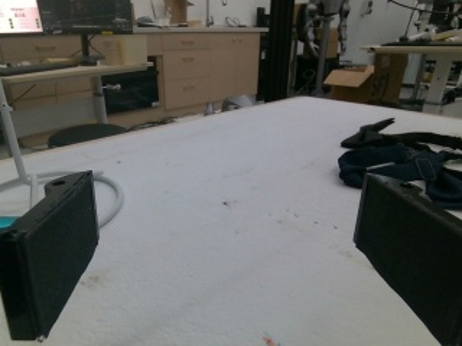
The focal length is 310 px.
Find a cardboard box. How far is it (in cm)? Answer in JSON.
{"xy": [367, 84], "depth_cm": 214.5}
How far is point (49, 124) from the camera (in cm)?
185.7
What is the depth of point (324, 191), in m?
0.29
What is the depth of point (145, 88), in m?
2.97
